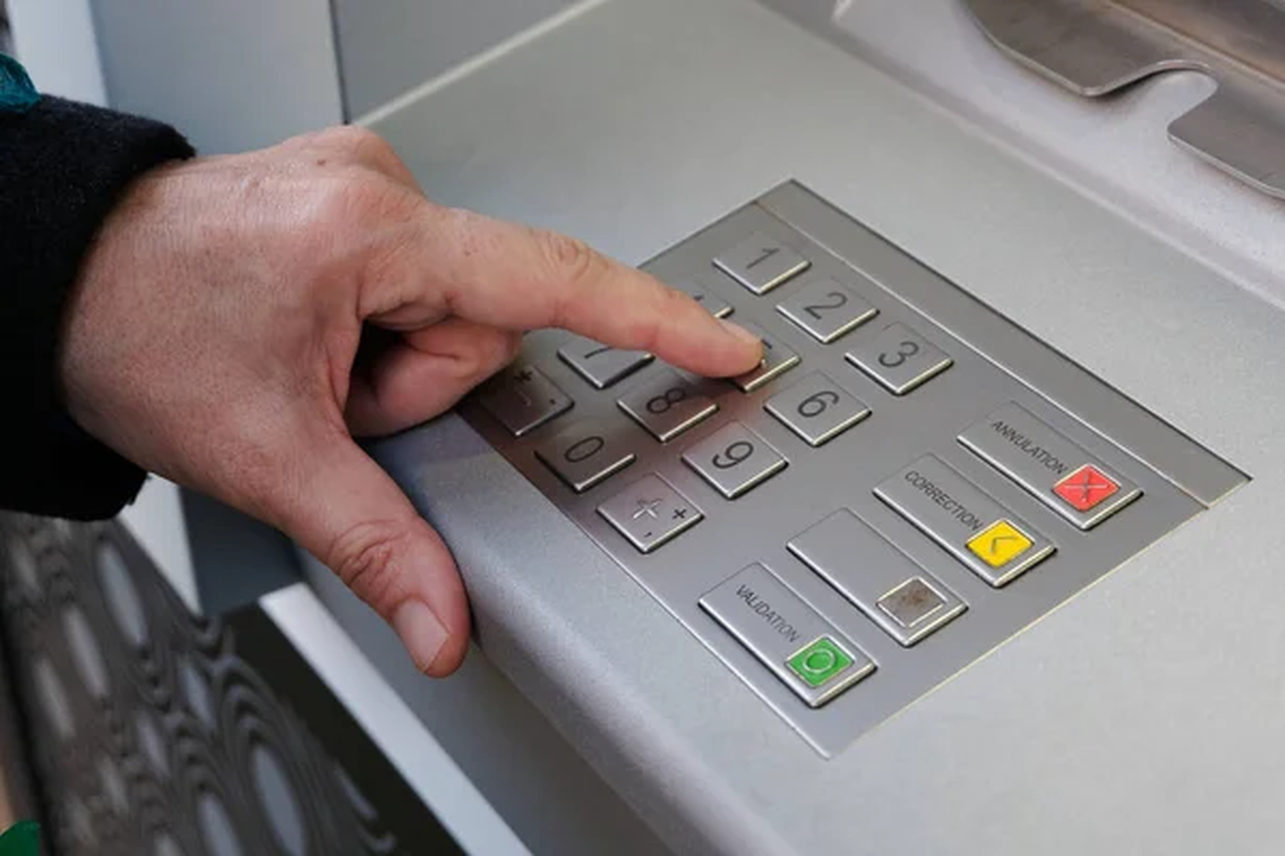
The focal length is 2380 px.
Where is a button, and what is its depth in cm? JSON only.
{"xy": [787, 636], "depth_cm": 42.1}
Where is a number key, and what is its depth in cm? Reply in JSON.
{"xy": [733, 461], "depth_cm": 45.0}
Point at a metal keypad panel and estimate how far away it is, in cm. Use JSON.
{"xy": [842, 467], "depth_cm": 44.5}
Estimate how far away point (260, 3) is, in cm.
50.2
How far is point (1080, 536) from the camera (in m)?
0.428
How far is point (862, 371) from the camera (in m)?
0.461
